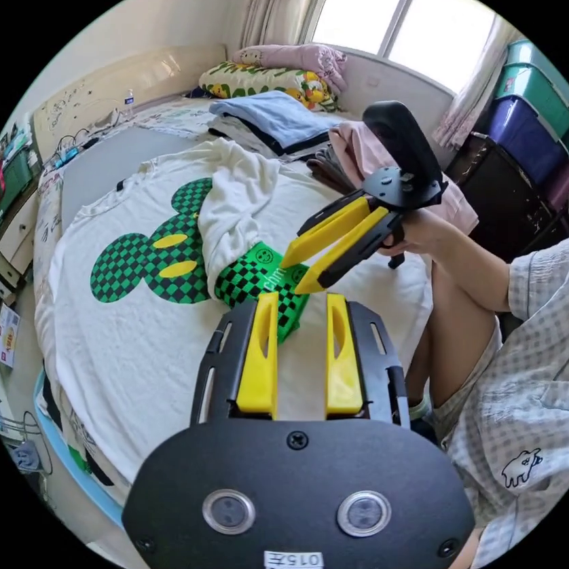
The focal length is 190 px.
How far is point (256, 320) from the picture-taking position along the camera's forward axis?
97 millimetres

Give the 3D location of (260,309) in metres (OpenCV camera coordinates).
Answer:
(-0.013, 0.013, 0.104)

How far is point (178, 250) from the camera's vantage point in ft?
0.764

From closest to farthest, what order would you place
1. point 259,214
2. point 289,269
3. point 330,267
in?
point 330,267, point 289,269, point 259,214

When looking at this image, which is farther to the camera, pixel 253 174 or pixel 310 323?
pixel 253 174

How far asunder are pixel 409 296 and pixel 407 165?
0.575ft

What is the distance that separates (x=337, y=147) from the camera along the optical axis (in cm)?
31.6

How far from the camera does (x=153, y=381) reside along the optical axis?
0.153m

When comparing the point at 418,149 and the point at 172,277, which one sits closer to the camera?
the point at 418,149

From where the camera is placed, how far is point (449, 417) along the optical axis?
22.1 centimetres

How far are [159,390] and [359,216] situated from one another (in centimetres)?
26.2

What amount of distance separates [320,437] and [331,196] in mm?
354

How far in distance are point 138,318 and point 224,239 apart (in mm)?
135

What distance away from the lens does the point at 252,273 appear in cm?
18.7

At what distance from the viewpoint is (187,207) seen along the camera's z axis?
277mm

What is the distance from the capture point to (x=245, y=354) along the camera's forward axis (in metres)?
0.080

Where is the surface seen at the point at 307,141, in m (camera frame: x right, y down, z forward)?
(0.051, -0.372, 0.415)

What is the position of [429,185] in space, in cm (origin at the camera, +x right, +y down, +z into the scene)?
(13.5, -9.7, 13.4)

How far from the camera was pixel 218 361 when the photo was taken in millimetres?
77

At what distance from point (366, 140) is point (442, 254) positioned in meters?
0.295

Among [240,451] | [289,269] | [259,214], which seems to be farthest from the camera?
[259,214]

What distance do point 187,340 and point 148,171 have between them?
40.4 centimetres

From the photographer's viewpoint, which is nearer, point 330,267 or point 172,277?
point 330,267
